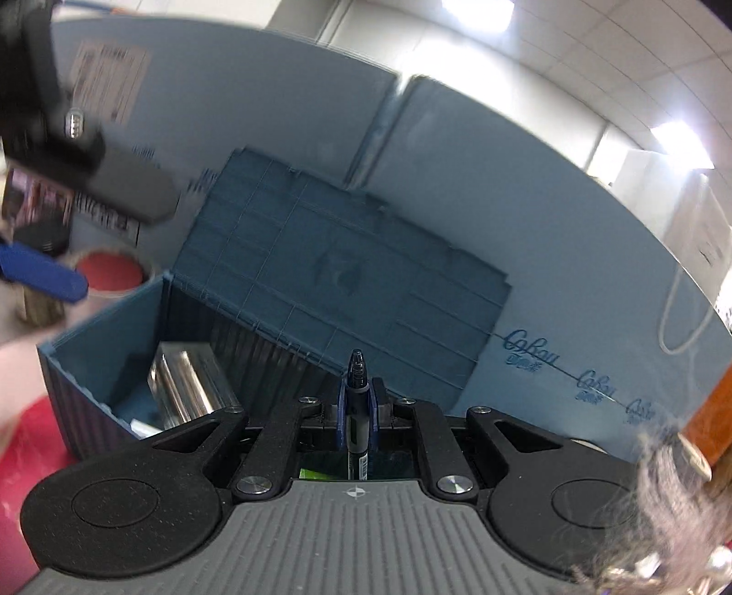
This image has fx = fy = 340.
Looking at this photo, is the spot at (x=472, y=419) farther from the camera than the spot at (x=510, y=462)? yep
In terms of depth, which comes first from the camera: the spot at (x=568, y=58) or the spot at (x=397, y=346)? spot at (x=397, y=346)
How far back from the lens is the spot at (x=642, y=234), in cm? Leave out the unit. 18.8
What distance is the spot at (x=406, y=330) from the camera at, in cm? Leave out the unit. 20.2
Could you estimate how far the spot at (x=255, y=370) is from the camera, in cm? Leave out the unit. 21.4
